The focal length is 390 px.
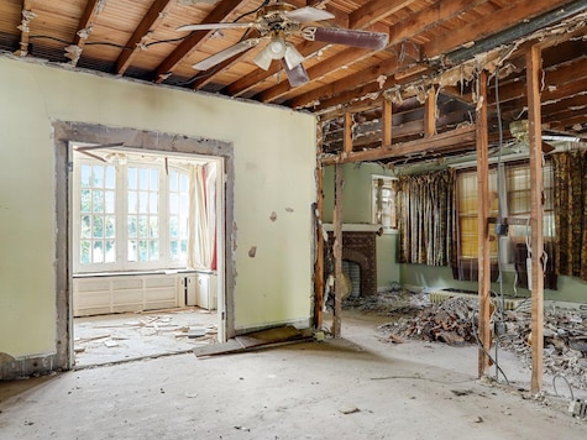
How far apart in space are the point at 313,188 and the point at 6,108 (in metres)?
3.42

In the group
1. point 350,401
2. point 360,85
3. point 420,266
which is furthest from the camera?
point 420,266

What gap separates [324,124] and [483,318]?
316 cm

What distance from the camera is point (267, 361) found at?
3.96 metres

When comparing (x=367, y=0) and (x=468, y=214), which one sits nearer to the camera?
(x=367, y=0)

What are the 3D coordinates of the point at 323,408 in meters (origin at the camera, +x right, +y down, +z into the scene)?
(0.21, 1.39, 2.85)

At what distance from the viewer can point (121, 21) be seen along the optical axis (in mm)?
3167

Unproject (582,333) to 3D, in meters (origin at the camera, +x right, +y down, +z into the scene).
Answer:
(3.53, 1.40, 4.94)

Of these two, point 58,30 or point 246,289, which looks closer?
point 58,30

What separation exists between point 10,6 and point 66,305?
8.16 feet

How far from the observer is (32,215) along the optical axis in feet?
11.4

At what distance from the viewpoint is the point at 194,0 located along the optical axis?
8.54 ft

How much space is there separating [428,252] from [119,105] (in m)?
6.57

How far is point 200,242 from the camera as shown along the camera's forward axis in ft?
24.4

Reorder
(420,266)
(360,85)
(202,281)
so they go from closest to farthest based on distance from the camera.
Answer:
1. (360,85)
2. (202,281)
3. (420,266)

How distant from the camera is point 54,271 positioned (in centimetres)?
355

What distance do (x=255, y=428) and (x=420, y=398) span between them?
135 centimetres

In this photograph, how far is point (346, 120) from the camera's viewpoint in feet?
16.2

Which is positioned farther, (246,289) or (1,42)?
(246,289)

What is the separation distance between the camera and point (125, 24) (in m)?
3.21

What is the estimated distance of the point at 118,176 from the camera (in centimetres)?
716

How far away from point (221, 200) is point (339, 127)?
2.51 m

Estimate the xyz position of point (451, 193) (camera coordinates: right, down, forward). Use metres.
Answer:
(3.12, -0.51, 7.99)
